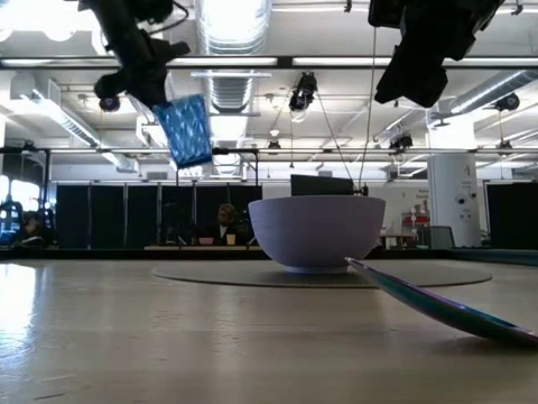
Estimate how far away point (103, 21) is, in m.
0.575
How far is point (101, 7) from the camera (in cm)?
56.5
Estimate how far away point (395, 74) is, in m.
0.346
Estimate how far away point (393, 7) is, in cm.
38.6
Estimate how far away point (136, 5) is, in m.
0.598
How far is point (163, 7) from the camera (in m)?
0.626
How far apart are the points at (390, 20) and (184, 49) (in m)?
0.302
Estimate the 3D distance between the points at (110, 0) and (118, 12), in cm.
2.0
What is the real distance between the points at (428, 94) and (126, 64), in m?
0.444
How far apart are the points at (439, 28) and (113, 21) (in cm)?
45.5
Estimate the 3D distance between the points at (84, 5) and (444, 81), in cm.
50.6
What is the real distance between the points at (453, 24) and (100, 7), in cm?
48.3
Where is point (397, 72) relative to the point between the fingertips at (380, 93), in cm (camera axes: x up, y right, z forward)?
1.6, 1.0, -1.4
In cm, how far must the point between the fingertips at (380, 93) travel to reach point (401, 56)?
3.7
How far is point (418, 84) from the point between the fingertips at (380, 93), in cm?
4.2
